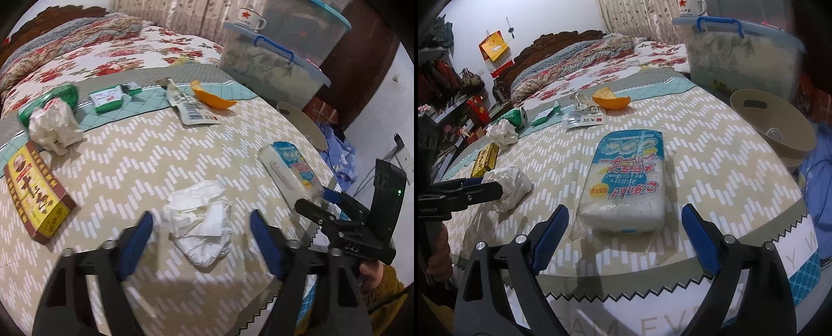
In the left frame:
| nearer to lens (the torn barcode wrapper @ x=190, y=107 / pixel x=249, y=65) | the torn barcode wrapper @ x=190, y=107 |
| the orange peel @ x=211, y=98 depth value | 253 mm |
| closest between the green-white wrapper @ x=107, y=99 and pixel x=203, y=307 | pixel x=203, y=307 |
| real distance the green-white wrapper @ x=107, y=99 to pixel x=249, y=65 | 533 mm |
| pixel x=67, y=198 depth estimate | 101 mm |
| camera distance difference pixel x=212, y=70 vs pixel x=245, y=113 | 119 mm |
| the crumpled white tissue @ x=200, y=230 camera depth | 119 mm |
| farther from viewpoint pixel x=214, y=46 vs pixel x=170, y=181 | pixel x=214, y=46 |
